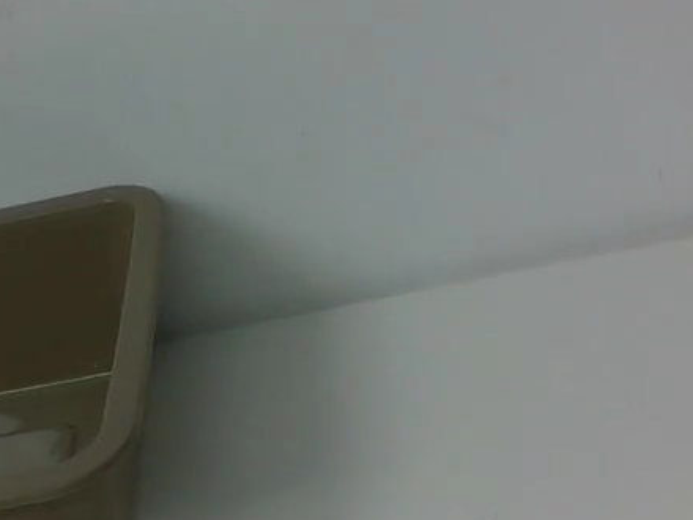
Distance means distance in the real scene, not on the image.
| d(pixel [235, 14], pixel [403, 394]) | 18.9 centimetres |
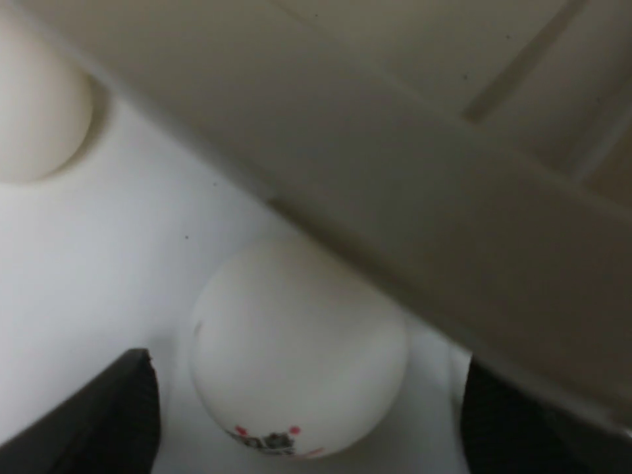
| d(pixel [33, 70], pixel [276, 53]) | 6.2 centimetres |
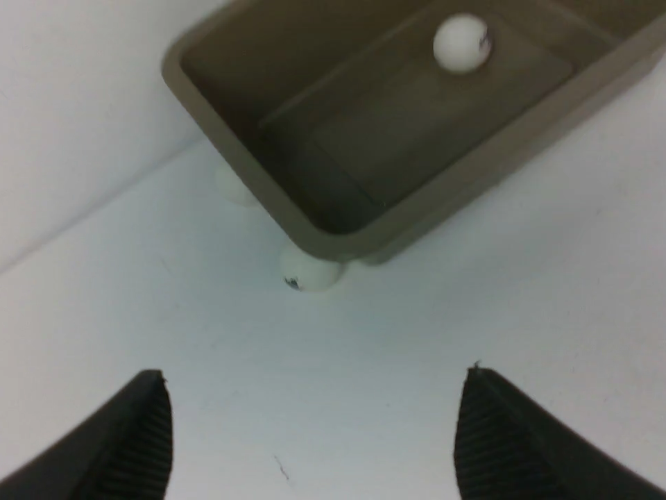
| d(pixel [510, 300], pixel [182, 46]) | 27.2 centimetres |
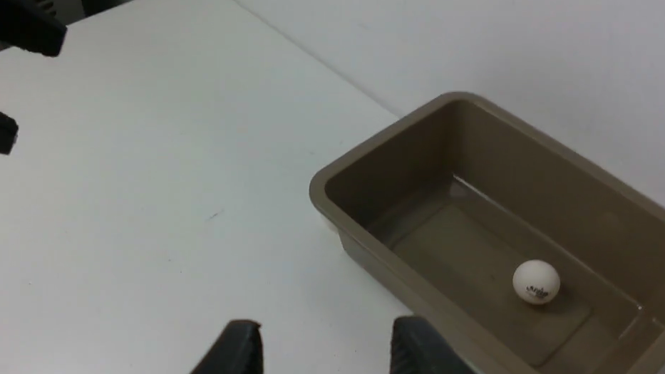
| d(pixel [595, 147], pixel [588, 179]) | 3.1 centimetres |
